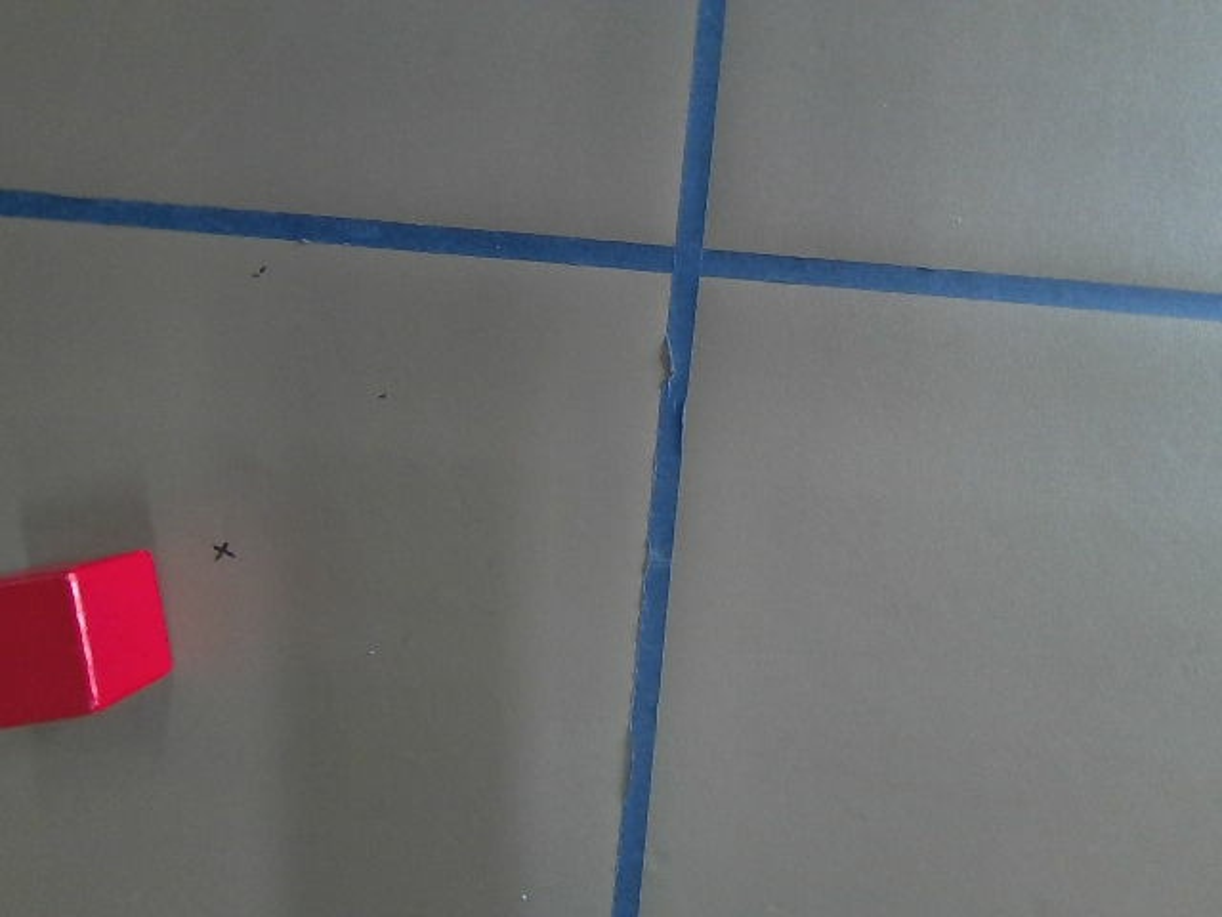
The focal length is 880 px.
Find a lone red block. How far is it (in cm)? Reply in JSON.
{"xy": [77, 640], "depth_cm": 29.6}
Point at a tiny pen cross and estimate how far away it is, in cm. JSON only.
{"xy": [224, 553], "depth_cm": 34.2}
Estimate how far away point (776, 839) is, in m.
0.348
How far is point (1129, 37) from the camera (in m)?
0.327
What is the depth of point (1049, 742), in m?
0.345
